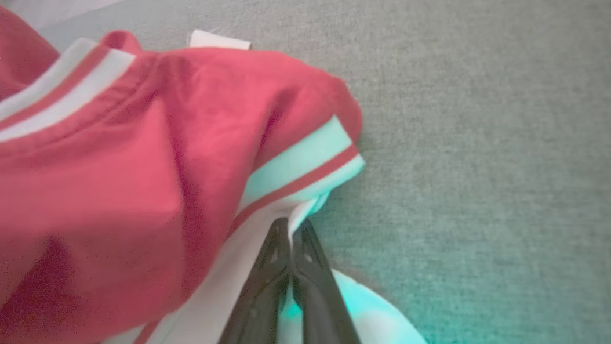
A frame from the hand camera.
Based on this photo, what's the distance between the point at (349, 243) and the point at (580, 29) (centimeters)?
~13.1 centimeters

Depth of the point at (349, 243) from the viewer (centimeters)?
~9.8 centimeters

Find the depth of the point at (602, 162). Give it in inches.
~3.8 inches

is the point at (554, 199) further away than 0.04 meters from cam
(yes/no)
yes

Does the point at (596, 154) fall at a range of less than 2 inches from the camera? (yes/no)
no

